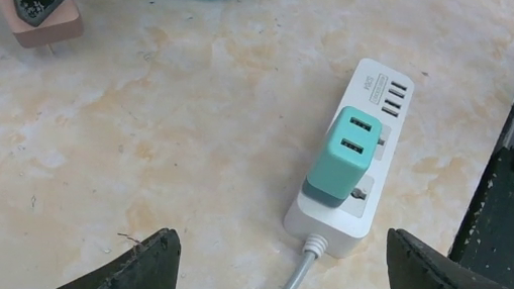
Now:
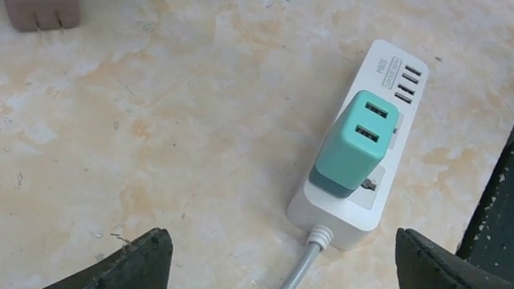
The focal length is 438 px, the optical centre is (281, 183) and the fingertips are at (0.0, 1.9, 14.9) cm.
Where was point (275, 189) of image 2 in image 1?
[272, 202]
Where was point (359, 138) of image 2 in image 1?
[345, 150]
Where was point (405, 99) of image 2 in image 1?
[392, 113]
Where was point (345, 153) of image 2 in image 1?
[333, 165]
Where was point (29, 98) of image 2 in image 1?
[40, 126]
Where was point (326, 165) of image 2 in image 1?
[316, 177]
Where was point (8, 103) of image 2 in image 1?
[21, 132]
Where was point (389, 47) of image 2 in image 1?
[375, 65]
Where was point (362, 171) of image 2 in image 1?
[349, 181]
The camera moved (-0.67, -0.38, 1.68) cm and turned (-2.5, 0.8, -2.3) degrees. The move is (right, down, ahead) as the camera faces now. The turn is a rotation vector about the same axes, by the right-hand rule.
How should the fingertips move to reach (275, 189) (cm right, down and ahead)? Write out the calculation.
In image 1: (272, 202)
Lens distortion: small
Without the rotation = (272, 202) rotated by (2.5, -0.8, 2.3) degrees = (266, 182)
Disparity in x = 266 - 275 = -9 px, too small to triangulate
Depth by eye ≈ 27.6 cm
Right of the camera = (x - centre x) * depth / focal length = (275 - 281) * 27.6 / 438 = -0.4 cm
Down from the camera = (y - centre y) * depth / focal length = (189 - 183) * 27.6 / 438 = 0.4 cm
Offset = (right, down, depth) - fingertips = (-0.4, 0.4, 27.6) - (0.0, 1.9, 14.9) = (-0.4, -1.5, 12.7) cm
Between the fingers? no
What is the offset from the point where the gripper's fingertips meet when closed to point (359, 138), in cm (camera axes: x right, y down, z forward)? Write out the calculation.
In image 1: (345, 150)
Lens distortion: small
Without the rotation = (345, 150) rotated by (2.5, -0.8, 2.3) degrees = (341, 133)
Disparity in x = 341 - 359 = -18 px
Pixels from centre = 341 - 281 = 60 px
Depth = (focal length * move right - pixels from centre * move ahead) / disparity = (438 * (-0.67) - 60 * 1.68) / (-18) = (-293.46 - 100.8) / (-18) = -394.26 / (-18) = 21.9 cm
Right of the camera = (x - centre x) * depth / focal length = (359 - 281) * 21.9 / 438 = 3.9 cm
Down from the camera = (y - centre y) * depth / focal length = (138 - 183) * 21.9 / 438 = -2.2 cm
Offset = (right, down, depth) - fingertips = (3.9, -2.2, 21.9) - (0.0, 1.9, 14.9) = (3.9, -4.1, 7.0) cm
Between the fingers? no
